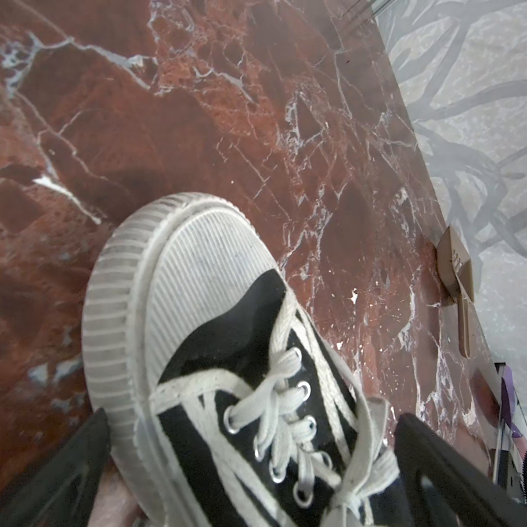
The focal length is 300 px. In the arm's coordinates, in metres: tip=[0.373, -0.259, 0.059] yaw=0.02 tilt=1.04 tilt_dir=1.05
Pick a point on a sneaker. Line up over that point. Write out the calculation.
Sneaker: pixel (247, 425)
Spot straight below the gripper: (232, 431)
Offset right in the picture ≈ 0.006 m
Offset up in the picture ≈ 0.002 m
Picture right, in the arm's axes = (cos(yaw), sin(yaw)) = (cos(0.02), sin(0.02)) = (1.000, 0.020)
Picture up, in the arm's axes = (-sin(yaw), cos(yaw)) = (-0.020, 1.000)
Move = offset right · picture right + offset up · picture up = 0.006 · (1.000, 0.020) + 0.002 · (-0.020, 1.000) = (0.006, 0.002) m
Goal = tip + move = (0.373, -0.259) + (0.006, 0.002) = (0.379, -0.257) m
Distance to move = √(0.006² + 0.002²) = 0.006 m
Lined up before moving (within 0.02 m)? 0.006 < 0.02, so yes
